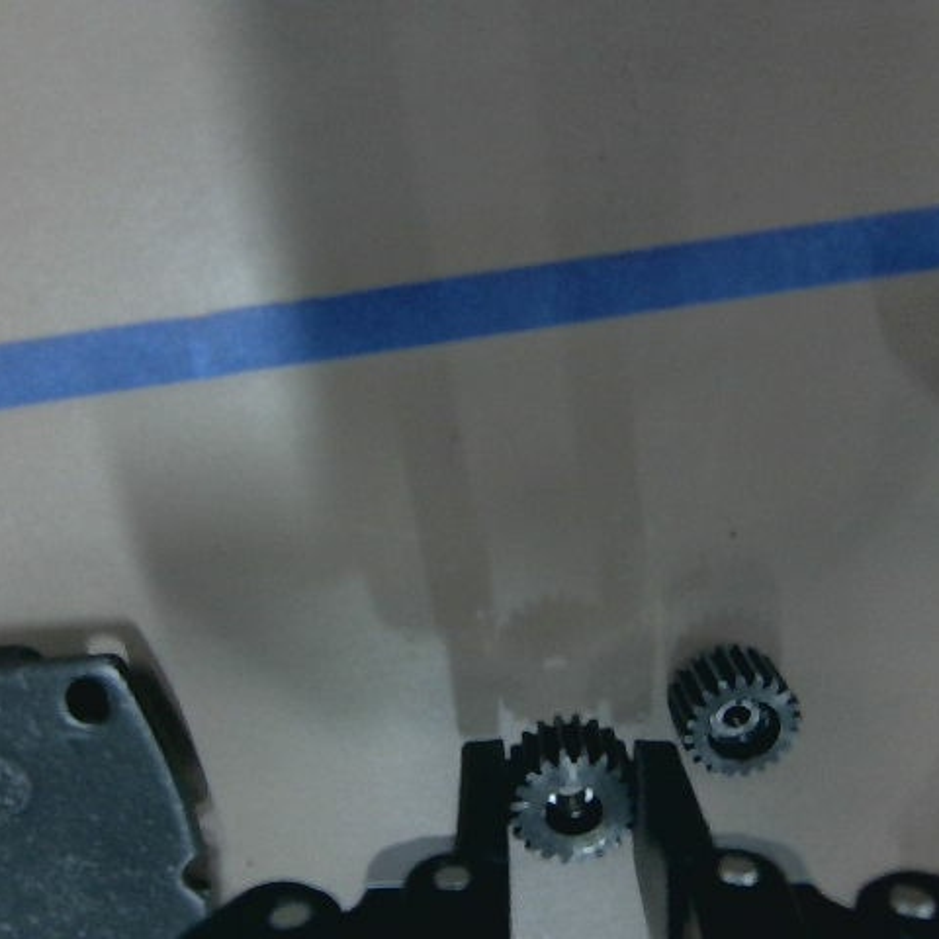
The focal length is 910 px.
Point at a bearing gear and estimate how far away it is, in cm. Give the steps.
Location: (734, 705)
Edges: (698, 658), (767, 762)
Apparent span = sqrt((767 - 698)^2 + (762 - 658)^2) = 125 px
Real span: about 2.3 cm
Depth = focal length * real span / apparent span = 910 * 2.3 / 125 = 16.7 cm
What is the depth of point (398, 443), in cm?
14.7
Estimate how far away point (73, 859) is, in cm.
15.7
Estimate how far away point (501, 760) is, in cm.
14.9
